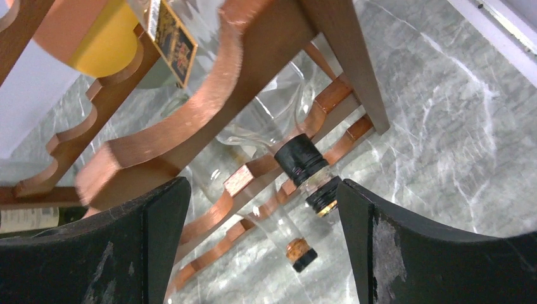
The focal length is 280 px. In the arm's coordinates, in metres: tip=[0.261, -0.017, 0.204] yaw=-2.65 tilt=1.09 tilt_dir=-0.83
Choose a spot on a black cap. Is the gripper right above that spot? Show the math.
Black cap: at (306, 259)
Spot straight below the gripper: (295, 187)
Error right in the picture ≈ -0.027 m (as if seen from straight overhead; perspective puts the point's pixel right of the landing spot)
Error up in the picture ≈ -0.070 m
Picture right, in the arm's axes = (cos(yaw), sin(yaw)) = (cos(-2.65), sin(-2.65)) = (-0.882, -0.472)
Picture up, in the arm's axes = (-sin(yaw), cos(yaw)) = (0.472, -0.882)
Move = error right × picture right + error up × picture up = -0.027 × (-0.882, -0.472) + (-0.070) × (0.472, -0.882) = (-0.009, 0.074) m
Goal = tip + move = (0.261, -0.017) + (-0.009, 0.074) = (0.252, 0.057) m
Distance to move = √((-0.009)² + 0.074²) = 0.075 m
Lined up (within 0.02 m)? 0.075 ≥ 0.02, so no
